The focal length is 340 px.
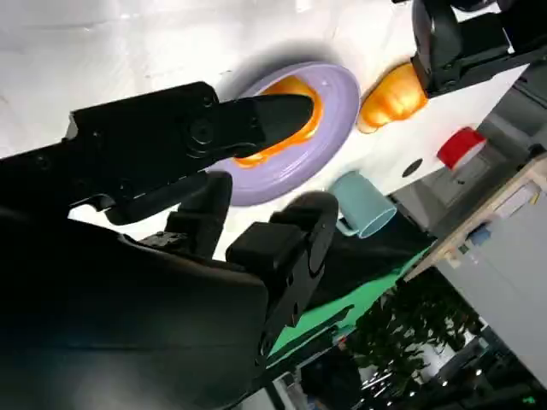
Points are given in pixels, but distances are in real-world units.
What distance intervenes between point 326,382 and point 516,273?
1928 millimetres

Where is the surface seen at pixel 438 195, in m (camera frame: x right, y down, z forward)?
(0.915, -0.073, 1.861)

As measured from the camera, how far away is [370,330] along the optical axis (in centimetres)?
410.4

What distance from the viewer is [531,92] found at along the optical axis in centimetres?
143.2

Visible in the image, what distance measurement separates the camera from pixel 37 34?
0.626ft

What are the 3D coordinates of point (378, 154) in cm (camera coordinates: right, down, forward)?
(18.2, -9.5, 58.4)

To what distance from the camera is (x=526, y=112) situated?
1.480 meters

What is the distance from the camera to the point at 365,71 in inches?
15.18

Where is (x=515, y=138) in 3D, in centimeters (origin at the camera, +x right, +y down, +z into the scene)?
(112.7, -32.5, 154.5)

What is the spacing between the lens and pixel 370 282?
102.3cm

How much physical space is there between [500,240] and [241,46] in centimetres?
208.7

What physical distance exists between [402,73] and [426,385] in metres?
5.674

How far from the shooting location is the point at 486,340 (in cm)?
451.2

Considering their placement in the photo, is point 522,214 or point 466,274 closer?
point 522,214

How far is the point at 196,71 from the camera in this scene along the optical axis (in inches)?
10.43

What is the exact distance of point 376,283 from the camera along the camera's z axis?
108.2cm

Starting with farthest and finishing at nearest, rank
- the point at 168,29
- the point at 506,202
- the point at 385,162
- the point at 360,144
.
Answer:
the point at 506,202 > the point at 385,162 > the point at 360,144 > the point at 168,29

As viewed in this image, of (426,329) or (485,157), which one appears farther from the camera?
(426,329)

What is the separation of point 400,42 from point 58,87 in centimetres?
34.7

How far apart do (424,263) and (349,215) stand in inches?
67.25

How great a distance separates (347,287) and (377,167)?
46.8 centimetres

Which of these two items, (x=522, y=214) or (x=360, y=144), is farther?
(x=522, y=214)

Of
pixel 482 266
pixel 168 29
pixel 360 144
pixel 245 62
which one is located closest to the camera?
pixel 168 29
